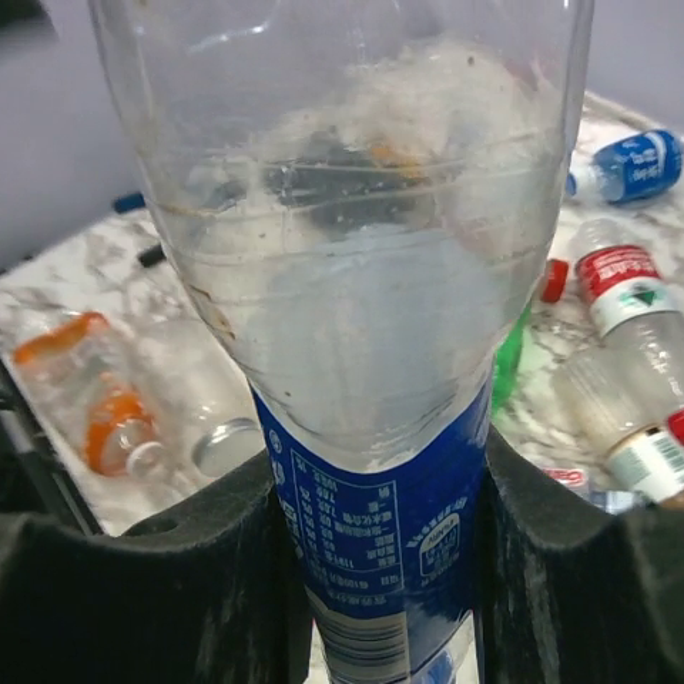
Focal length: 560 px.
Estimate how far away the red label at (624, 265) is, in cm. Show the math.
True span ≈ 6.6 cm
Opposite edges: (580, 282), (650, 256)
Span in pixels = sqrt((650 - 580)^2 + (282 - 256)^2) = 75 px
Distance = focal length * true span / span in pixels = 560 * 6.6 / 75 = 49.3 cm
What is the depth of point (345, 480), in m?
0.08
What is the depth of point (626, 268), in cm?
48.7
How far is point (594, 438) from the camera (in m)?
0.42
